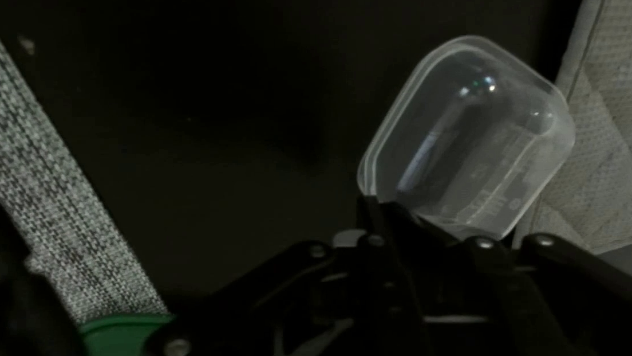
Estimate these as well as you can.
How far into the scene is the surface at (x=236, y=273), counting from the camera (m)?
0.200m
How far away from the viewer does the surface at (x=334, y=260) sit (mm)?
119mm
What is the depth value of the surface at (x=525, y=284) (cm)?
10.0cm
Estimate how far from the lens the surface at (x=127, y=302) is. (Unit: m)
0.182m
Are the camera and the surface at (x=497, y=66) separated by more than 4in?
yes
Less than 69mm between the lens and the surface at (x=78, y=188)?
no
